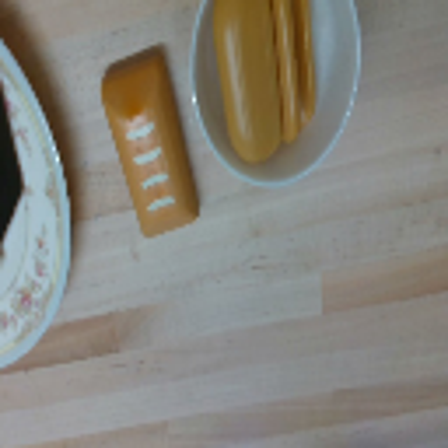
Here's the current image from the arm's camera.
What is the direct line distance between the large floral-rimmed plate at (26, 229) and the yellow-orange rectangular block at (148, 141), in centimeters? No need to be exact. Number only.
12
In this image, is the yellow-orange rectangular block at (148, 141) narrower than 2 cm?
no
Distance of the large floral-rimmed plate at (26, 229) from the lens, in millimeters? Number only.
346
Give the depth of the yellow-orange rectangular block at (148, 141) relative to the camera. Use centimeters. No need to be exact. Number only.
31
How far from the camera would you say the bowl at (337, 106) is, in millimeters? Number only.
306
